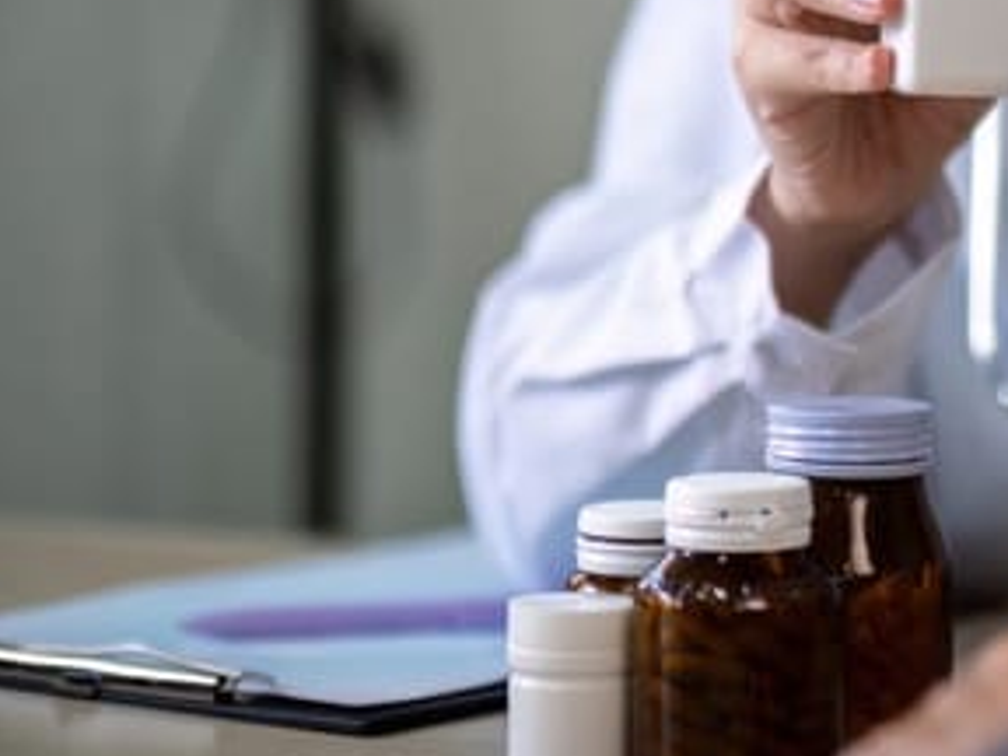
[request] Need the white bottle cap at (x=852, y=435)'s length. Use a full sentence.
[reply] At full length, the white bottle cap at (x=852, y=435) measures close to 0.05 meters.
[request] Could you tell me how far apart the white bottle cap at (x=852, y=435) and the amber medicine bottle at (x=736, y=652) really are? Use a full sentence.
[reply] The direct distance between the white bottle cap at (x=852, y=435) and the amber medicine bottle at (x=736, y=652) works out to 0.08 meters.
[request] How far does the camera sit from the white bottle cap at (x=852, y=435)? Use a full sentence.
[reply] From the viewpoint of this photo, the white bottle cap at (x=852, y=435) is 1.54 meters away.
